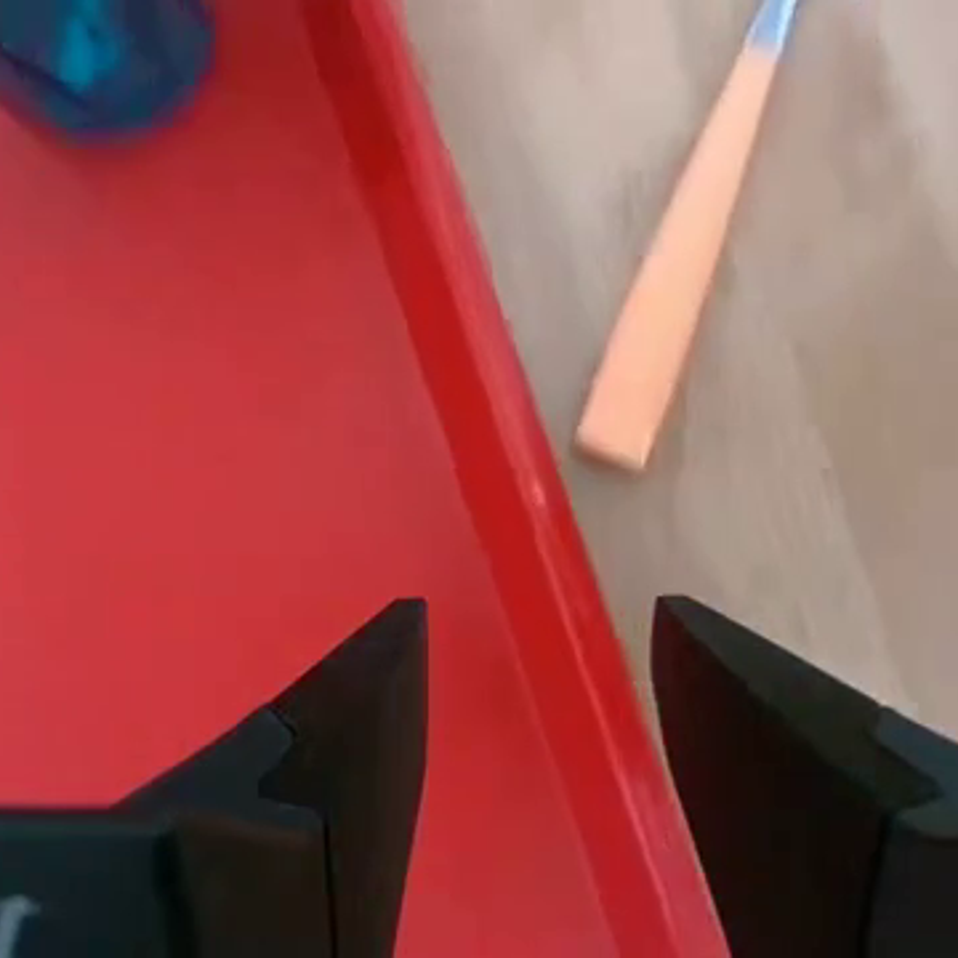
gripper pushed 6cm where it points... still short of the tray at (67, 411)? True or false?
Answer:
true
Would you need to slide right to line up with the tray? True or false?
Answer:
false
